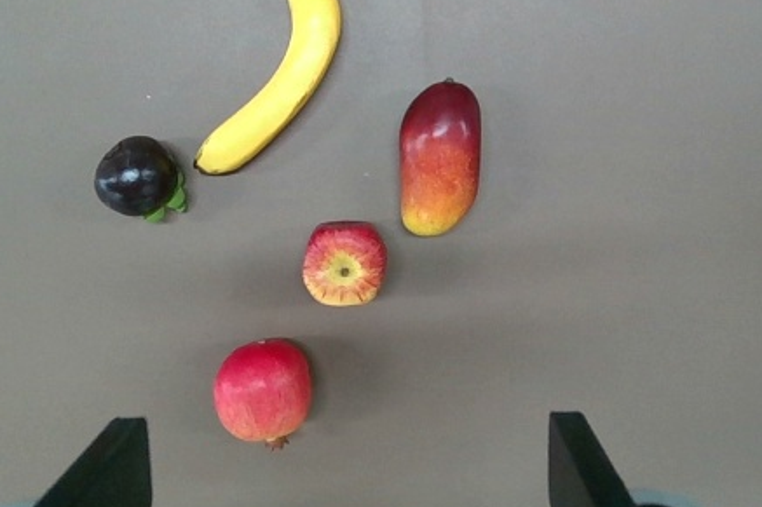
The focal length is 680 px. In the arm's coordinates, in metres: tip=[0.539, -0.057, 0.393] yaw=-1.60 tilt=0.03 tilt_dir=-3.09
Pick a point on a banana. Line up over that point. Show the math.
Banana: pixel (264, 115)
Spot straight below the gripper: (382, 192)
Offset right in the picture ≈ -0.090 m
Offset up in the picture ≈ 0.066 m
Picture right, in the arm's axes = (cos(yaw), sin(yaw)) = (cos(-1.60), sin(-1.60)) = (-0.029, -1.000)
Picture up, in the arm's axes = (-sin(yaw), cos(yaw)) = (1.000, -0.029)
Move = offset right × picture right + offset up × picture up = -0.090 × (-0.029, -1.000) + 0.066 × (1.000, -0.029) = (0.069, 0.088) m
Target = tip + move = (0.539, -0.057) + (0.069, 0.088) = (0.608, 0.031) m
Length of the move = √(0.069² + 0.088²) = 0.112 m
Lined up already (within 0.02 m)? 0.112 ≥ 0.02, so no
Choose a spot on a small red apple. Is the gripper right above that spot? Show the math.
Small red apple: pixel (346, 253)
Spot straight below the gripper: (382, 192)
Offset right in the picture ≈ -0.028 m
Offset up in the picture ≈ -0.036 m
Picture right, in the arm's axes = (cos(yaw), sin(yaw)) = (cos(-1.60), sin(-1.60)) = (-0.029, -1.000)
Picture up, in the arm's axes = (-sin(yaw), cos(yaw)) = (1.000, -0.029)
Move = offset right × picture right + offset up × picture up = -0.028 × (-0.029, -1.000) + (-0.036) × (1.000, -0.029) = (-0.035, 0.029) m
Target = tip + move = (0.539, -0.057) + (-0.035, 0.029) = (0.504, -0.028) m
Length of the move = √((-0.035)² + 0.029²) = 0.045 m
Lined up (within 0.02 m)? 0.045 ≥ 0.02, so no
